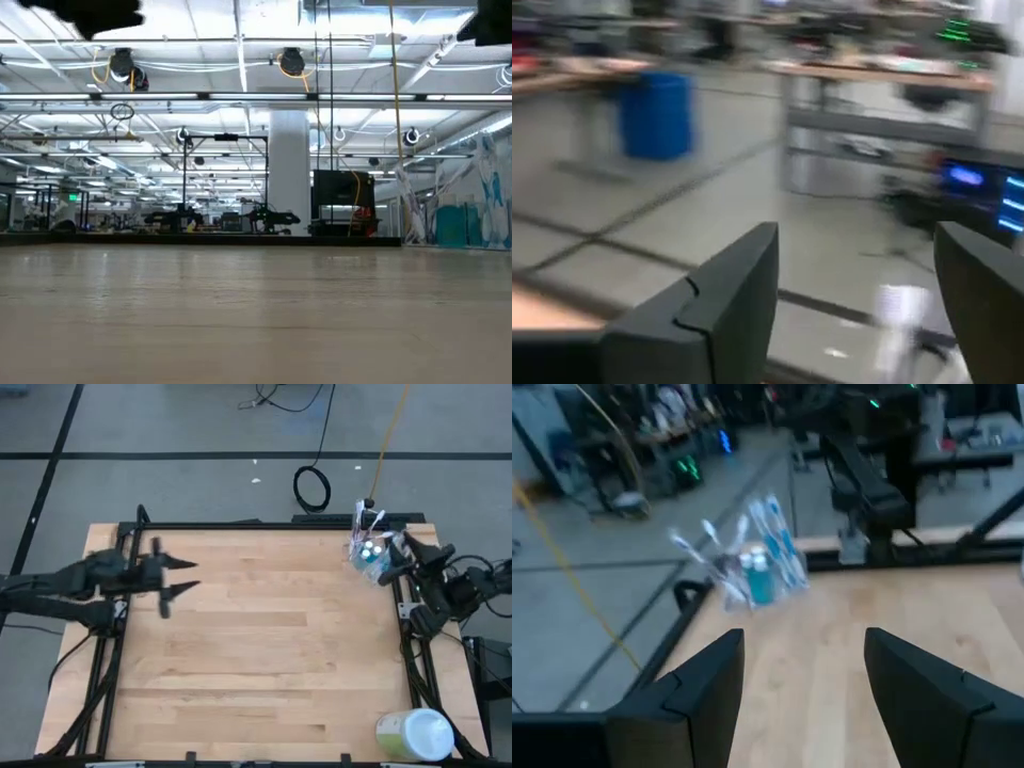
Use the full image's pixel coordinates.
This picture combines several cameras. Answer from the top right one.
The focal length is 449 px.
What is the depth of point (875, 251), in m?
2.278
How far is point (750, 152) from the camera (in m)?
3.697
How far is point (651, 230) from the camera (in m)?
2.460
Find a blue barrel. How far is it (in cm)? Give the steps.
Location: (655, 114)
Endpoints: (654, 71), (657, 160)
Size in the image = √((657 − 654)² + (160 − 71)²) = 89 px
Actual size ≈ 67.3 cm
Distance = focal length × actual size ÷ size in the image = 449 × 67.3 ÷ 89 = 339.5 cm
